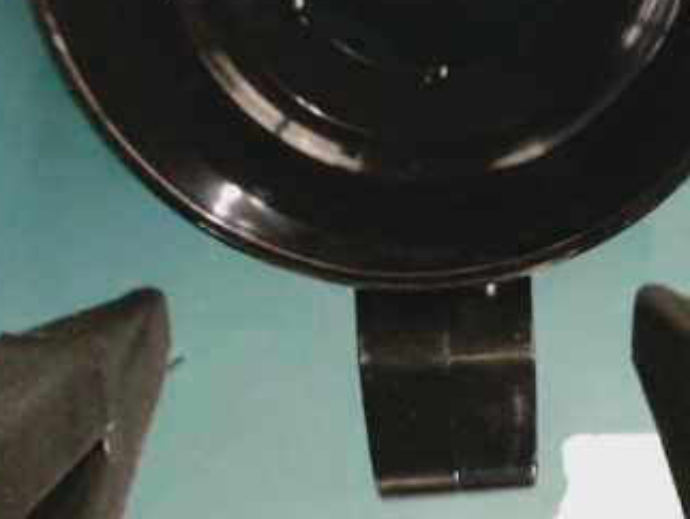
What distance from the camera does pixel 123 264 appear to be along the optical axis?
0.643 feet

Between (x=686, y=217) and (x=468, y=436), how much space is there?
0.072 meters

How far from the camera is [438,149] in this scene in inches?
6.70

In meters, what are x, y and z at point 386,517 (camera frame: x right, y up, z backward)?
(0.006, -0.038, -0.199)

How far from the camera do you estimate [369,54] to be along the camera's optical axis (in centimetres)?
17.7

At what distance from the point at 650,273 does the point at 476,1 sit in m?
0.046

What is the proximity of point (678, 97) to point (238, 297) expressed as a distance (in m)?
0.078

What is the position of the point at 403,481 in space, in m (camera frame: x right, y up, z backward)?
(0.006, -0.021, -0.130)

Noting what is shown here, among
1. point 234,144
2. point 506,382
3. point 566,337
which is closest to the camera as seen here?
point 506,382

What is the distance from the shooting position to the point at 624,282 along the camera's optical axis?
18.9 centimetres

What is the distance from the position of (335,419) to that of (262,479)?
14 millimetres

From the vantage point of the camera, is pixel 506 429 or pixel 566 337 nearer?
pixel 506 429

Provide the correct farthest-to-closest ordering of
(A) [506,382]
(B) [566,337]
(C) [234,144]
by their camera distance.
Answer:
1. (B) [566,337]
2. (C) [234,144]
3. (A) [506,382]

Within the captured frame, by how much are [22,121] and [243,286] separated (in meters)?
0.038

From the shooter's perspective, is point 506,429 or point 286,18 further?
point 286,18

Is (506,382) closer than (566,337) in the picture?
Yes

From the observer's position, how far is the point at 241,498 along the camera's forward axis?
0.658 feet

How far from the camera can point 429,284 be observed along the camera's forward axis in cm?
12.6

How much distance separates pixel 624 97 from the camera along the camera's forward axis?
159mm

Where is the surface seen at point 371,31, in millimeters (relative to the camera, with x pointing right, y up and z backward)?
(3, 29, -176)

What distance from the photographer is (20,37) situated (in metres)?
0.192

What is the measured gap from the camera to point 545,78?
170 millimetres
